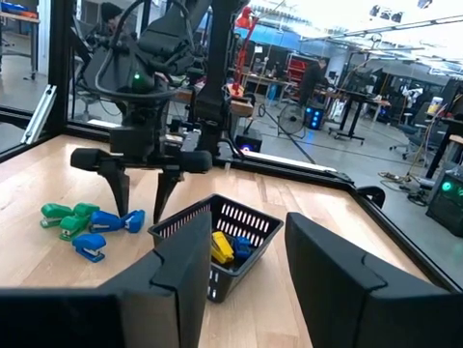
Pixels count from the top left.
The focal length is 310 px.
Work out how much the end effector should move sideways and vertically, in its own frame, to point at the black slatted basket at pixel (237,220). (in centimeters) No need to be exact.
To line the gripper up with the black slatted basket at pixel (237,220) in its own frame, it should move 1 cm right and 17 cm down.
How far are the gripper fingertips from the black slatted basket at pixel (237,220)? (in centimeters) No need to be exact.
The Euclidean distance from the gripper fingertips to the black slatted basket is 35 cm.
